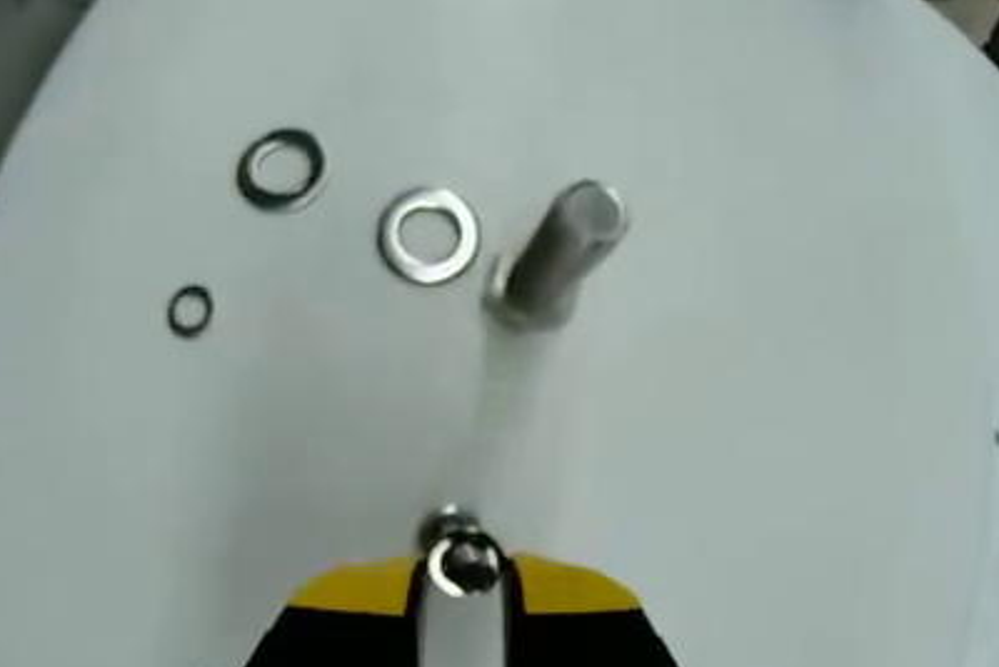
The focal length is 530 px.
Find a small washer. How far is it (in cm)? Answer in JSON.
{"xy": [413, 203], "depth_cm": 18.6}
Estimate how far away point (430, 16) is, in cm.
21.2
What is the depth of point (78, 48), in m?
0.196
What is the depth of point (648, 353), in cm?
18.2
